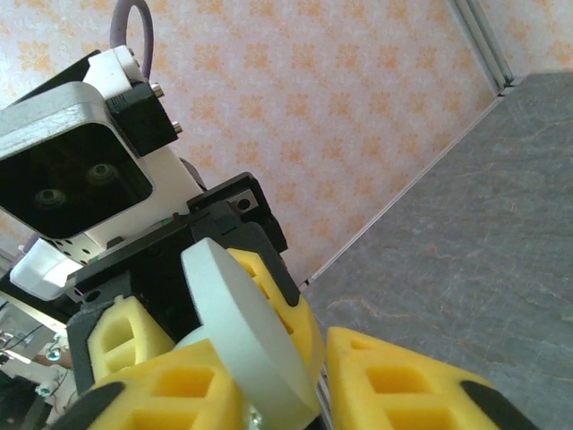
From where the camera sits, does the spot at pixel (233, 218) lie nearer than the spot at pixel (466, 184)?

yep

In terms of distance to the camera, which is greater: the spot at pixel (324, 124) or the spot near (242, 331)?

spot at pixel (324, 124)

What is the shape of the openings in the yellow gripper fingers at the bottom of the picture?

Roughly rectangular, with rounded corners

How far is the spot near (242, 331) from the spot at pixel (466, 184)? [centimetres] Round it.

67

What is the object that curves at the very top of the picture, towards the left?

It is a grey cable.

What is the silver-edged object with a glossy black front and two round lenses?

A camera module

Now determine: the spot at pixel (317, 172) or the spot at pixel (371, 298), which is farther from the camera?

spot at pixel (317, 172)

